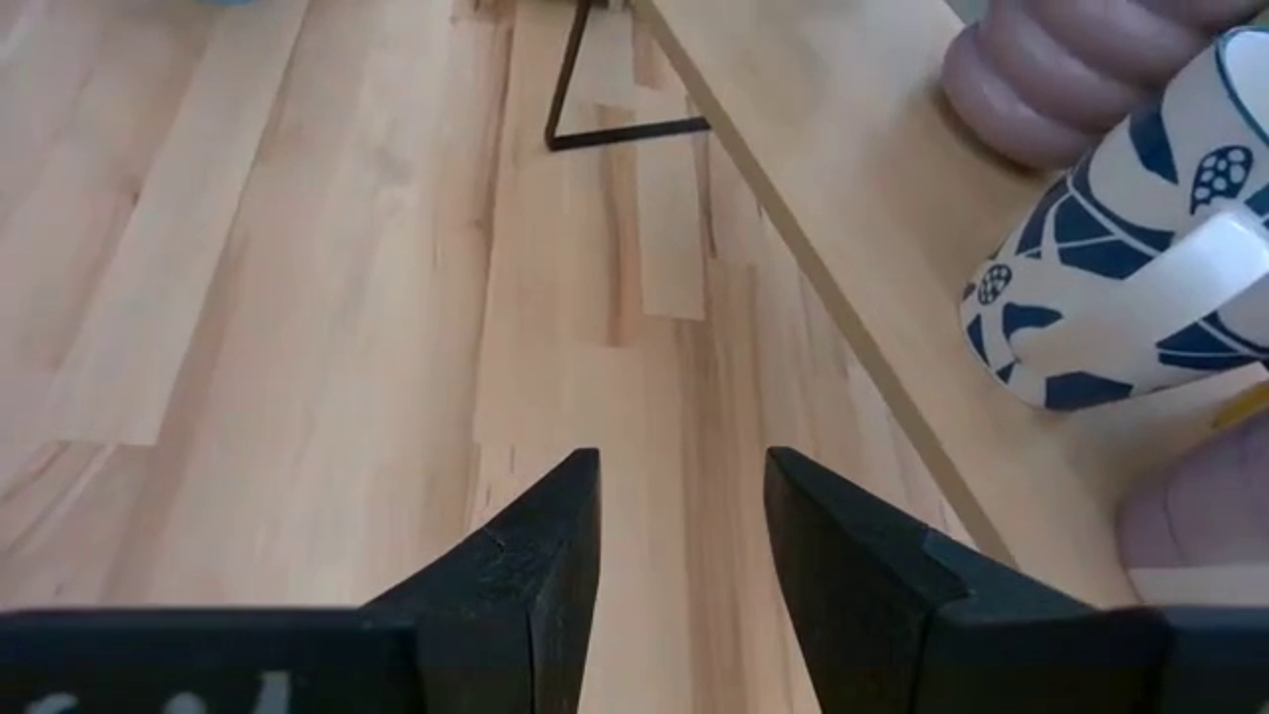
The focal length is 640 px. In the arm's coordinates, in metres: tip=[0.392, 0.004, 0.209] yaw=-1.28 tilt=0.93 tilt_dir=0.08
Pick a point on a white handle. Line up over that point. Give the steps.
White handle: pixel (1214, 264)
Spot straight below the gripper: (525, 642)
Error right in the picture ≈ 0.127 m
Error up in the picture ≈ 0.057 m
Picture right, in the arm's axes = (cos(yaw), sin(yaw)) = (cos(-1.28), sin(-1.28)) = (0.287, -0.958)
Picture up, in the arm's axes = (-sin(yaw), cos(yaw)) = (0.958, 0.287)
Move = error right · picture right + error up · picture up = 0.127 · (0.287, -0.958) + 0.057 · (0.958, 0.287) = (0.091, -0.105) m
Goal = tip + move = (0.392, 0.004) + (0.091, -0.105) = (0.483, -0.101) m
Length of the move = √(0.091² + (-0.105)²) = 0.139 m
Lined up before moving (within 0.02 m)? 0.139 ≥ 0.02, so no
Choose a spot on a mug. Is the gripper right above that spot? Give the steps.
Mug: pixel (1117, 296)
Spot straight below the gripper: (525, 642)
Error right in the picture ≈ 0.120 m
Error up in the picture ≈ 0.060 m
Picture right, in the arm's axes = (cos(yaw), sin(yaw)) = (cos(-1.28), sin(-1.28)) = (0.287, -0.958)
Picture up, in the arm's axes = (-sin(yaw), cos(yaw)) = (0.958, 0.287)
Move = error right · picture right + error up · picture up = 0.120 · (0.287, -0.958) + 0.060 · (0.958, 0.287) = (0.092, -0.098) m
Goal = tip + move = (0.392, 0.004) + (0.092, -0.098) = (0.484, -0.094) m
Length of the move = √(0.092² + (-0.098)²) = 0.134 m
Lined up (within 0.02 m)? 0.134 ≥ 0.02, so no
